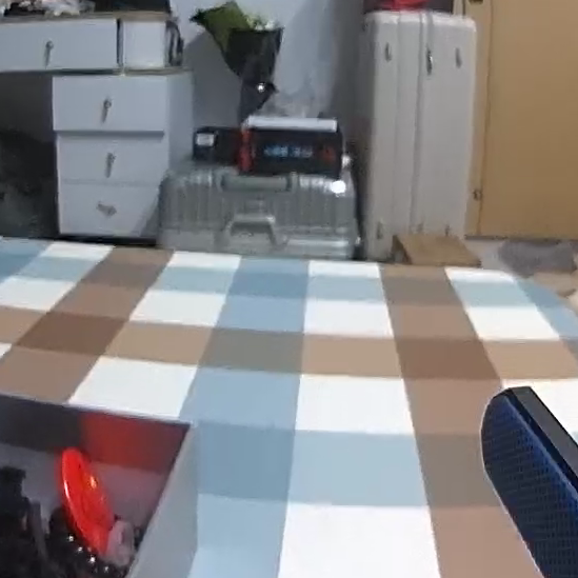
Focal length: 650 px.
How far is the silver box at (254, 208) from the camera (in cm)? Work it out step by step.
Actual size ≈ 46.4 cm
Endpoints: (160, 208), (356, 208)
Size in the image = 356 - 160 = 196 px
Depth = focal length × actual size / size in the image = 650 × 46.4 / 196 = 153.9 cm
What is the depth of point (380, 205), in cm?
166.3
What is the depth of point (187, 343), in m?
0.43
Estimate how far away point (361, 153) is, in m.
1.77
